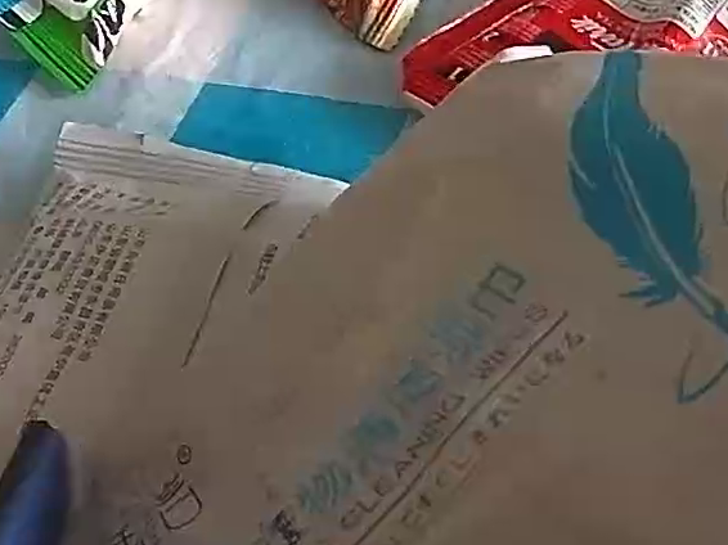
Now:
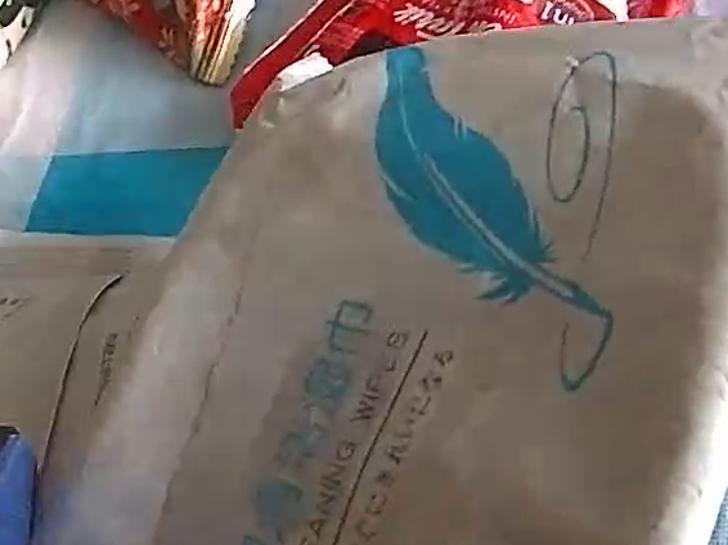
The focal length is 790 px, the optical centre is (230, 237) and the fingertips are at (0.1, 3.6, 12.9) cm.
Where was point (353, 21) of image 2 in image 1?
[531, 19]
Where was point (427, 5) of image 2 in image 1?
[601, 21]
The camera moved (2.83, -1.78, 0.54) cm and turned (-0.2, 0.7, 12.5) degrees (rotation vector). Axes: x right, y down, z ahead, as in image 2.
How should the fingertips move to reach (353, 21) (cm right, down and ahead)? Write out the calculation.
In image 1: (531, 19)
Lens distortion: too large to triangulate
Depth by eye: about 15.8 cm
Right of the camera: about 2.5 cm
Down from the camera: about -4.5 cm
Offset = (right, down, depth) - fingertips = (2.5, -4.5, 15.8) - (0.1, 3.6, 12.9) = (2.4, -8.1, 2.9) cm
Is that point where the fingertips would close? no
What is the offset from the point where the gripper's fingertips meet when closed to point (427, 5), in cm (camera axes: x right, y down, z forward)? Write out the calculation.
In image 1: (601, 21)
Lens distortion: too large to triangulate
Depth by eye: about 15.3 cm
Right of the camera: about 4.0 cm
Down from the camera: about -4.7 cm
Offset = (right, down, depth) - fingertips = (4.0, -4.7, 15.3) - (0.1, 3.6, 12.9) = (3.9, -8.3, 2.4) cm
Is that point where the fingertips would close? no
